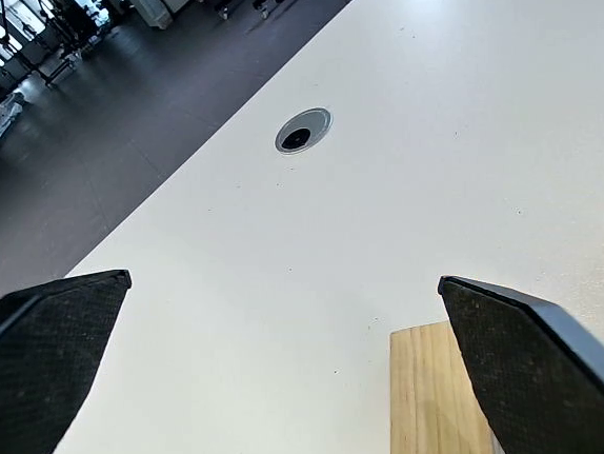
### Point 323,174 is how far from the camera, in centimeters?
26.7 centimeters

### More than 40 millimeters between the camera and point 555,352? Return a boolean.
true

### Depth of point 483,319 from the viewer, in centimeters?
7.5 centimeters

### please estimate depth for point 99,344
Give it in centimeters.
7.9 centimeters

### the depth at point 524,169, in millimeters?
188 millimeters

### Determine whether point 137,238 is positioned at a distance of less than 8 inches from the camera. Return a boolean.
false

